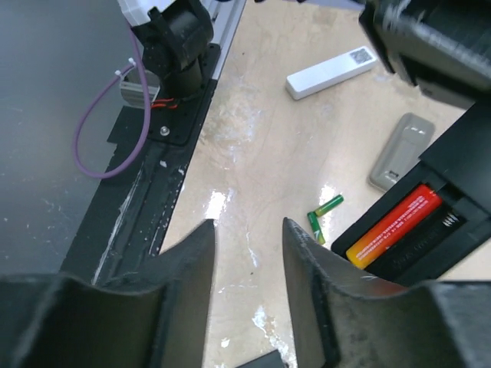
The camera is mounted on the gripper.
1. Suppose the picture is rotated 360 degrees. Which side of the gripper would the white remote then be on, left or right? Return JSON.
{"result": "right"}
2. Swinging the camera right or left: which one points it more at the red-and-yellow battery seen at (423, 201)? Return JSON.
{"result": "right"}
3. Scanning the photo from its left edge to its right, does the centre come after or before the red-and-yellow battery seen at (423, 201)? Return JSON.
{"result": "before"}
